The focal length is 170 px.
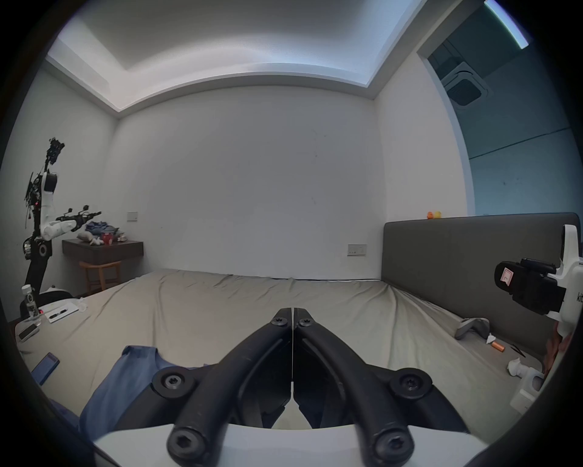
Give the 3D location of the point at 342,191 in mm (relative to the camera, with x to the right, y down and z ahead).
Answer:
(429, -354, 1379)

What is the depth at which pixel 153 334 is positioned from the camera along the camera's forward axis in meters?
0.43

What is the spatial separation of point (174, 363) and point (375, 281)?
142.7cm

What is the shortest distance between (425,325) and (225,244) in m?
1.42

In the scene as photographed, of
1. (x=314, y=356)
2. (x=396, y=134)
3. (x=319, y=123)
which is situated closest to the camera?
(x=314, y=356)

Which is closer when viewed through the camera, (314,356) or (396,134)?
(314,356)

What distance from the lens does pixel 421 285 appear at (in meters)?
0.85

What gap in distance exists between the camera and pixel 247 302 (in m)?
0.87

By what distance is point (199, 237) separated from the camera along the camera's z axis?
1.32m

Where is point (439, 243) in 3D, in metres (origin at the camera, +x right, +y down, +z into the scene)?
(0.816, 0.050, 0.727)

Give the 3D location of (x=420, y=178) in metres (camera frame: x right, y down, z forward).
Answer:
(0.892, -0.390, 0.947)

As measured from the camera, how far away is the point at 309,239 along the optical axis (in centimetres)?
137.3

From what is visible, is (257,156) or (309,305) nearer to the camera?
(309,305)

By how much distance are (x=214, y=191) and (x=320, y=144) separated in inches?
38.89

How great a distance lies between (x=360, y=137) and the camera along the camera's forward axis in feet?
4.51

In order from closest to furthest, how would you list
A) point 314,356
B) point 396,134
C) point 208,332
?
point 314,356 < point 208,332 < point 396,134

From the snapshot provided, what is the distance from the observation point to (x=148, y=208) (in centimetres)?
127.4

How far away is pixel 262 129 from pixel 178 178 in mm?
870

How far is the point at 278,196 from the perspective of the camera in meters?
1.35

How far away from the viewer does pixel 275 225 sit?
1.35 m

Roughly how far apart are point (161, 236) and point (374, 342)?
68.14 inches

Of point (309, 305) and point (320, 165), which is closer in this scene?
point (309, 305)

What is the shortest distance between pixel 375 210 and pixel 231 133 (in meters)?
1.45
